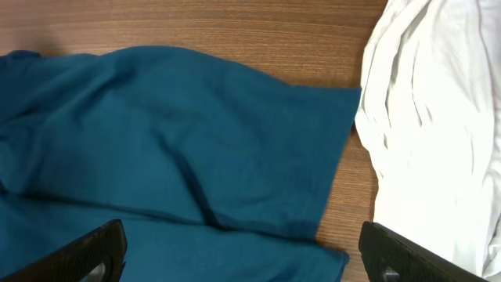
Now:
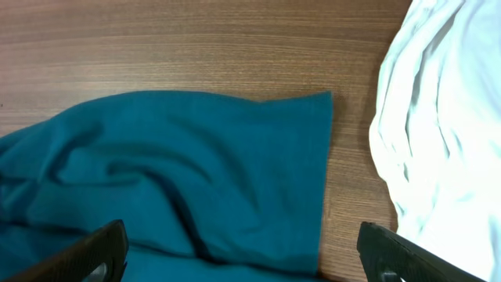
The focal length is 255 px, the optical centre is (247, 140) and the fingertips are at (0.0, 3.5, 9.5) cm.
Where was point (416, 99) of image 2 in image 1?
[395, 77]
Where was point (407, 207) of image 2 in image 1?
[386, 172]
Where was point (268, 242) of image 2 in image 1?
[273, 210]
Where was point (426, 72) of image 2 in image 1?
[403, 54]
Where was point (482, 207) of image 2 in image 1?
[444, 174]
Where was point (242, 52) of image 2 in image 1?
[239, 36]
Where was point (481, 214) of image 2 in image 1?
[443, 180]
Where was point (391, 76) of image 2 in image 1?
[373, 58]
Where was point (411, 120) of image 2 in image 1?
[390, 96]
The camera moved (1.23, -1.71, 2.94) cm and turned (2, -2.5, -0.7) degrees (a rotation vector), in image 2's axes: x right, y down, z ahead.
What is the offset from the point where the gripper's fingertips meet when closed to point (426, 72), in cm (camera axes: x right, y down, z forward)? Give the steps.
Same point in image 1: (403, 54)
Lens distortion: small
Corrected for the turn = (403, 54) rotated by (-2, 2.5, 0.7) degrees = (418, 64)
Shift in x = 418 - 426 = -8 px, too small to triangulate
Estimated depth ≈ 24.9 cm
Right of the camera ≈ 17.7 cm
Down from the camera ≈ -6.7 cm
Offset = (right, down, depth) - fingertips = (17.7, -6.7, 24.9) - (0.0, 3.5, 9.5) = (17.7, -10.2, 15.4) cm
Would closing now pinch that exact spot? no
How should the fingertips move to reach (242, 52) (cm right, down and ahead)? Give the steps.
Same point in image 1: (239, 36)
Lens distortion: small
Corrected for the turn = (239, 36) rotated by (-2, 2.5, 0.7) degrees = (251, 46)
Shift in x = 251 - 242 = 9 px, too small to triangulate
Estimated depth ≈ 31.4 cm
Right of the camera = (x - centre x) × depth / focal length = (242 - 247) × 31.4 / 255 = -0.6 cm
Down from the camera = (y - centre y) × depth / focal length = (52 - 140) × 31.4 / 255 = -10.8 cm
Offset = (right, down, depth) - fingertips = (-0.6, -10.8, 31.4) - (0.0, 3.5, 9.5) = (-0.6, -14.3, 21.9) cm
Would closing now pinch that exact spot? no
